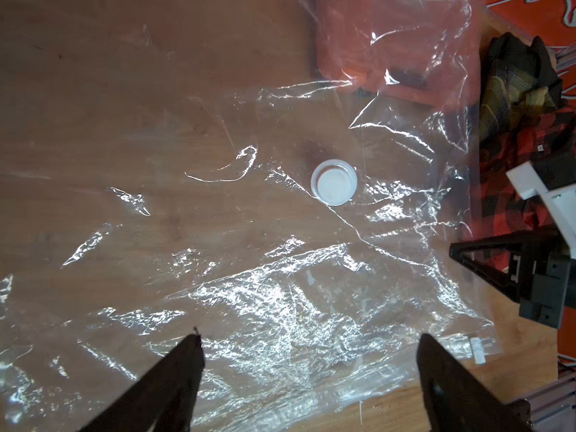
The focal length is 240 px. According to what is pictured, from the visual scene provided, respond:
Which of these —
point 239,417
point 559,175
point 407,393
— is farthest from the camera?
point 407,393

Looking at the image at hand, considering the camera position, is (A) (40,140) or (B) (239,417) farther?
(B) (239,417)

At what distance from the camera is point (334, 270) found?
1.052ft

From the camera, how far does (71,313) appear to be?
0.23 meters

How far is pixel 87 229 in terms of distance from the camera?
23.7cm

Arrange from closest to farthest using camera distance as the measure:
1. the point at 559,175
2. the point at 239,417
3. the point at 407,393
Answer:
the point at 559,175 → the point at 239,417 → the point at 407,393

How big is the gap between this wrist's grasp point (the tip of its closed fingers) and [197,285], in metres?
0.20

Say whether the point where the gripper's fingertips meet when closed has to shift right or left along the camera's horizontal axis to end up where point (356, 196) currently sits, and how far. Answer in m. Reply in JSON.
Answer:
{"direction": "right", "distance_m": 0.089}

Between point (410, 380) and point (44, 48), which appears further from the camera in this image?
point (410, 380)

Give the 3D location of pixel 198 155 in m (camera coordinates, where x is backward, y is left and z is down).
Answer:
(-0.267, 0.094, -0.061)

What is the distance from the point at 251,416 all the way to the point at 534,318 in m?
0.32

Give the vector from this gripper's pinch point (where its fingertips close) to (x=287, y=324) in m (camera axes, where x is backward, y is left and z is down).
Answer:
(-0.203, 0.007, 0.076)

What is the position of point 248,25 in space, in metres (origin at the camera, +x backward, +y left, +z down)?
(-0.281, 0.045, -0.208)

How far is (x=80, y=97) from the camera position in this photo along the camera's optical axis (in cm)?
23.4

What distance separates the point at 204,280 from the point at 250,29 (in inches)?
10.74

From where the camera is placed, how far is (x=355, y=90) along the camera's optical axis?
12.27 inches

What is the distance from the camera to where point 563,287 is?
0.21m

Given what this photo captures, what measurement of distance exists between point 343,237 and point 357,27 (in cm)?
23.9

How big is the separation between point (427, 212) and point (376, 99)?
186 millimetres

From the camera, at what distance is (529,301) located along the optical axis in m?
0.23

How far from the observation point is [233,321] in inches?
10.98

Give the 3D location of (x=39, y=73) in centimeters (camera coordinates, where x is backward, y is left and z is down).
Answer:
(-22.5, 21.6, -11.6)

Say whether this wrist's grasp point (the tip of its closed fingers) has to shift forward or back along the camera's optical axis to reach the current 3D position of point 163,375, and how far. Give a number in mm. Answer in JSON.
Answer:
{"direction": "back", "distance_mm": 22}

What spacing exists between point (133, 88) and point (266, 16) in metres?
0.17

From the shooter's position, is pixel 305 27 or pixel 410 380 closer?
pixel 305 27

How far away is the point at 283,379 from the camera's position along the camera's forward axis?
0.30 m

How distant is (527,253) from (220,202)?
0.34 metres
